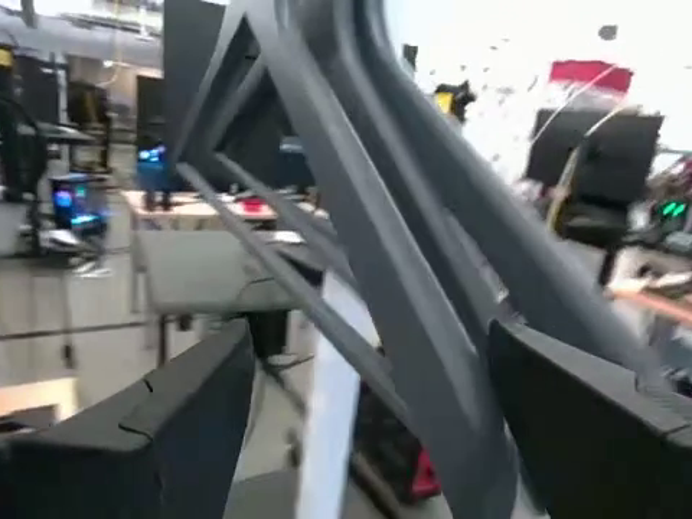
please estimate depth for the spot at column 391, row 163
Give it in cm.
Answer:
about 13.9 centimetres
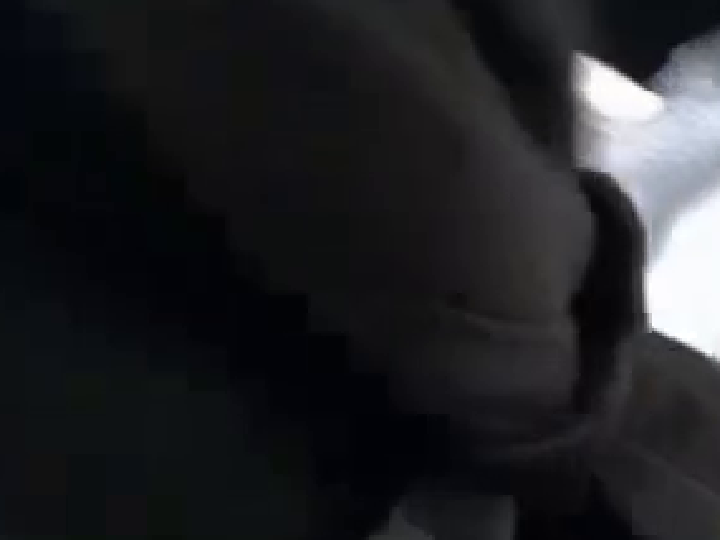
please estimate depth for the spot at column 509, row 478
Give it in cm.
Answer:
about 7.9 centimetres
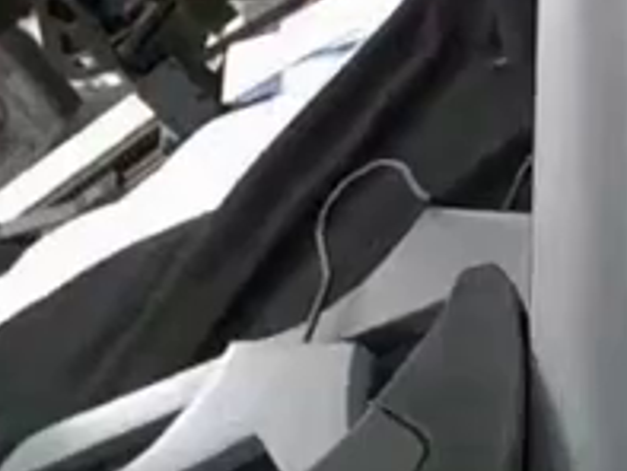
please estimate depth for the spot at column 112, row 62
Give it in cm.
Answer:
about 58.8 centimetres
